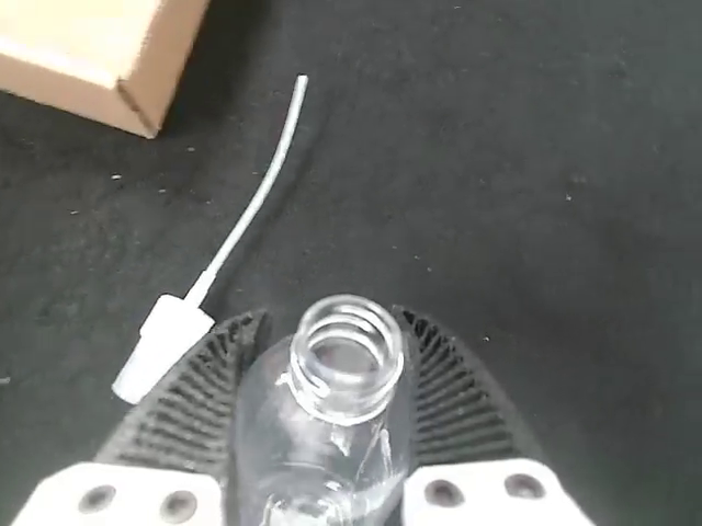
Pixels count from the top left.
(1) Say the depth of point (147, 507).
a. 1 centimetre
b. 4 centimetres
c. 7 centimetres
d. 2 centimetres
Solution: c
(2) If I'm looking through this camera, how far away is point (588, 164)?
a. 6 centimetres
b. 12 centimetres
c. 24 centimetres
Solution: c
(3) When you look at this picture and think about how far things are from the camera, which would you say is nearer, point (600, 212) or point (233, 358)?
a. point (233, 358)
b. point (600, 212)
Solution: a
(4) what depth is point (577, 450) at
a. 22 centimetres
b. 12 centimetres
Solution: a
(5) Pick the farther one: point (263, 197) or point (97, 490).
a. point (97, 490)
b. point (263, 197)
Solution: b
